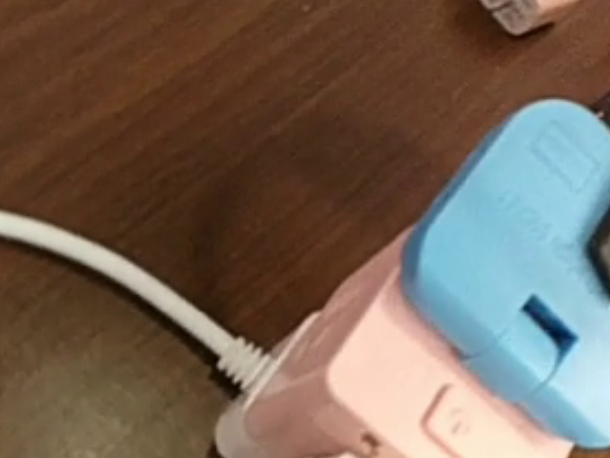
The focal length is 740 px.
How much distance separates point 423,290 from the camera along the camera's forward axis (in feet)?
0.471

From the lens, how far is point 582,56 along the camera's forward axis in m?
0.375

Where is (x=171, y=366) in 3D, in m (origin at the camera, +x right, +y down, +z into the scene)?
(-0.042, 0.043, 0.226)

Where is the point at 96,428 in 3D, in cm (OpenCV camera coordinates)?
(-6.2, 5.9, 21.0)

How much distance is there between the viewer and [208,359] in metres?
0.231

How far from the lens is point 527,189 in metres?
0.146

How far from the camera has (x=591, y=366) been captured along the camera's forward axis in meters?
0.144

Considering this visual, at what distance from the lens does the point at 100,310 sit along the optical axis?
0.743 ft

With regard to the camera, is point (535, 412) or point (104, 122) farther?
point (104, 122)

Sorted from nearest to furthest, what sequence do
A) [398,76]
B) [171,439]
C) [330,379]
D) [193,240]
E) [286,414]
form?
[330,379] < [286,414] < [171,439] < [193,240] < [398,76]

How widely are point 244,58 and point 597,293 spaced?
185 millimetres

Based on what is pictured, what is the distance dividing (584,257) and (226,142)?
0.508 ft

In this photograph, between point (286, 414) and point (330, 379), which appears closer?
point (330, 379)

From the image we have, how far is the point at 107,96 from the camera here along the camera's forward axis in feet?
0.861

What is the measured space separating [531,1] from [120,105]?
20.3 cm

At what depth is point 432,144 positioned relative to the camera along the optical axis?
12.02 inches

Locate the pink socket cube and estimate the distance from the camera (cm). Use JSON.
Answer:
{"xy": [383, 397], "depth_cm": 14.5}

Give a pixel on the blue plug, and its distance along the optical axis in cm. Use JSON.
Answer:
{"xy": [531, 268], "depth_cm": 14.4}

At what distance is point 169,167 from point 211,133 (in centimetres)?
2.2
